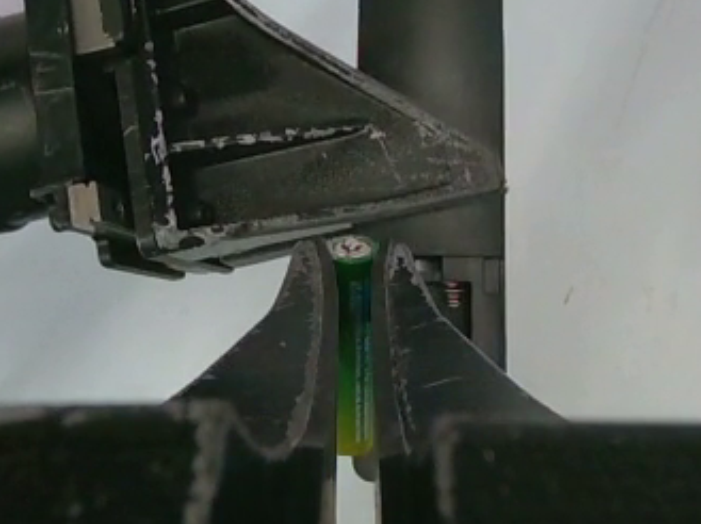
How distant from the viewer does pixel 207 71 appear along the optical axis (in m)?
0.210

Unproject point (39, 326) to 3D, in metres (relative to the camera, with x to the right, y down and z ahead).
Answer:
(-0.195, 0.040, 0.531)

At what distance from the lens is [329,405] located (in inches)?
3.25

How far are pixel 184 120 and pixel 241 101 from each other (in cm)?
1.5

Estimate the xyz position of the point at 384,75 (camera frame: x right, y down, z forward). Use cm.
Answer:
(0.9, -4.9, 21.5)

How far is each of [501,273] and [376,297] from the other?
0.330ft

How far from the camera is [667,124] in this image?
465 mm

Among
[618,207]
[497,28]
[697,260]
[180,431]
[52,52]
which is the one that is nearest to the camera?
[180,431]

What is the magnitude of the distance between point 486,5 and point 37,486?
0.199 m

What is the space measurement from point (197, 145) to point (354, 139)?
0.126 feet

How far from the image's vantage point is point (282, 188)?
0.674 feet

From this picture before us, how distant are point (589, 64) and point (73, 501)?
0.511 metres

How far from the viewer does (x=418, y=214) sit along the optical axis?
0.206 metres

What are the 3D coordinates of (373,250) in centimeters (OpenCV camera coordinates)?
(0.4, -0.2, 14.1)

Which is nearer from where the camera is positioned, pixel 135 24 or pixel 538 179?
pixel 135 24

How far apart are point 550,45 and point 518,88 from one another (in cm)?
3.8

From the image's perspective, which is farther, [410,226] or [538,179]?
[538,179]

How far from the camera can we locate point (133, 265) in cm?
20.9

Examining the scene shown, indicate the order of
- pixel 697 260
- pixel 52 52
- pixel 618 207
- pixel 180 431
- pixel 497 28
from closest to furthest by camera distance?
pixel 180 431 < pixel 52 52 < pixel 497 28 < pixel 697 260 < pixel 618 207

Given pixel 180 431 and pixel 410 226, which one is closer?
pixel 180 431

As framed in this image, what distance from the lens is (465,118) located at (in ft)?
0.689

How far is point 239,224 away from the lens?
0.195 metres

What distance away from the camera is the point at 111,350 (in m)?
0.506
